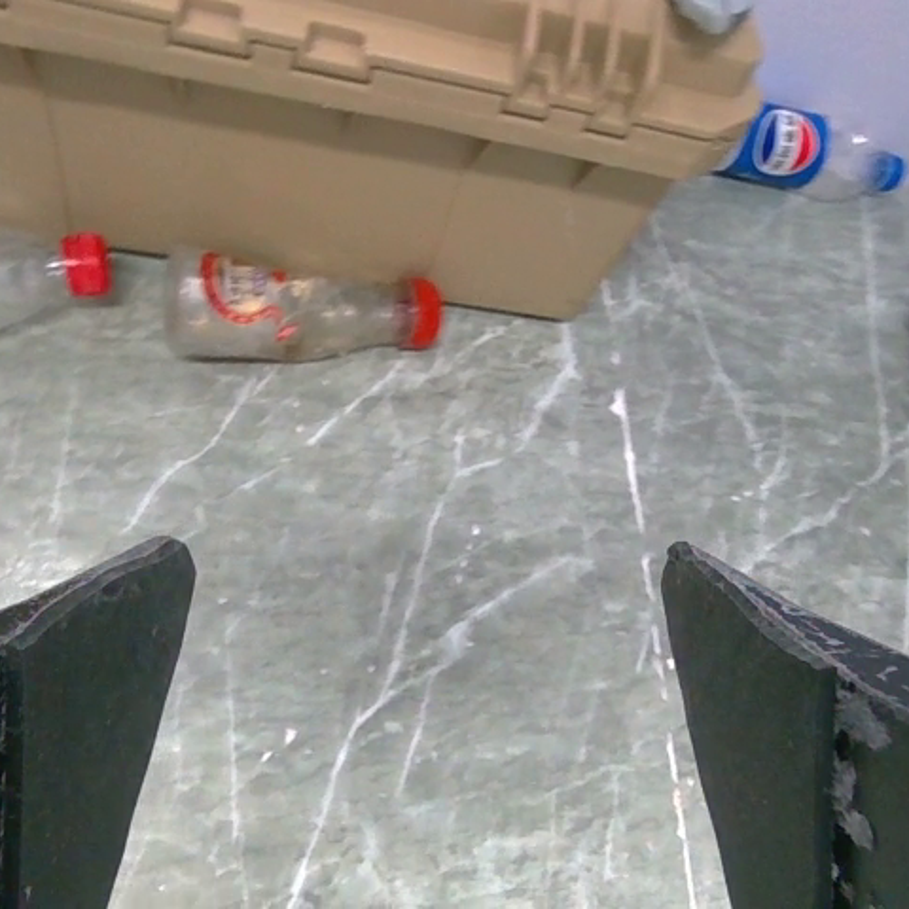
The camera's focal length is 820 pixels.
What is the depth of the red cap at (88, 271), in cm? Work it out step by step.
True span ≈ 3.2 cm
Endpoints: (81, 233), (94, 296)
Apparent span = sqrt((94 - 81)^2 + (296 - 233)^2) = 64 px
Depth = focal length * true span / apparent span = 820 * 3.2 / 64 = 41.0 cm
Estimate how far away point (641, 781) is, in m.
0.41
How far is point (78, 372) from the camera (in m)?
0.43
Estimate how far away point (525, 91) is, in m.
0.35
